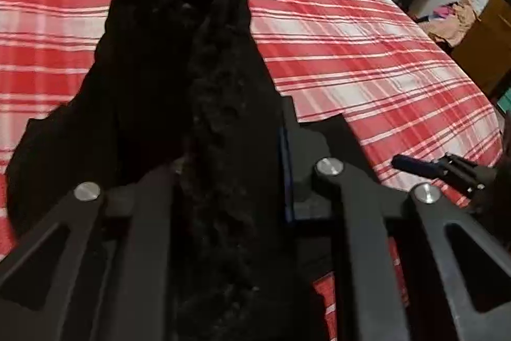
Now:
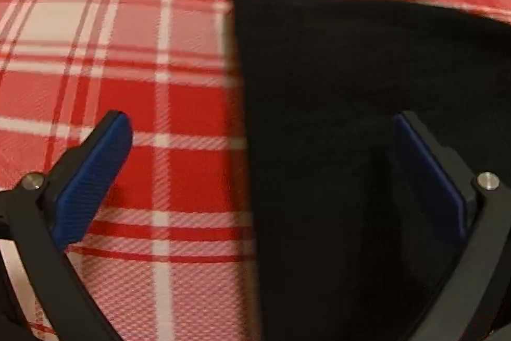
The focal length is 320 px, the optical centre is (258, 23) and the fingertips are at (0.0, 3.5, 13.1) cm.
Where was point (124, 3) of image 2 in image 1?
[13, 113]
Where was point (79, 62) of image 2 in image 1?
out of view
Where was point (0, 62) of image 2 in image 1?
out of view
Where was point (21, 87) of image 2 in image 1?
out of view
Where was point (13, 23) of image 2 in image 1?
out of view
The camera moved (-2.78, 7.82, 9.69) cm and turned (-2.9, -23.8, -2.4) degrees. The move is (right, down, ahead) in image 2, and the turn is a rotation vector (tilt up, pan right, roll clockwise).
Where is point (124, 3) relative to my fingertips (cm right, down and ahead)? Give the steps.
In image 1: (13, 113)
Lens distortion: too large to triangulate
Estimated depth ≈ 21.4 cm
Right of the camera ≈ -9.6 cm
Down from the camera ≈ -1.4 cm
From the fingertips = (right, down, depth) - fingertips = (-9.6, -1.4, 21.4) - (0.0, 3.5, 13.1) = (-9.6, -4.9, 8.3) cm
Would the fingertips close on that exact spot? no
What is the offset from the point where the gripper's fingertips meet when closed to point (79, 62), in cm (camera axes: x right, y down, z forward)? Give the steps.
In image 1: out of view, so can't triangulate
Estimated depth ≈ 16.9 cm
Right of the camera ≈ -10.7 cm
Down from the camera ≈ 2.3 cm
From the fingertips = (right, down, depth) - fingertips = (-10.7, 2.3, 16.9) - (0.0, 3.5, 13.1) = (-10.7, -1.2, 3.8) cm
Would the fingertips close on that exact spot? no
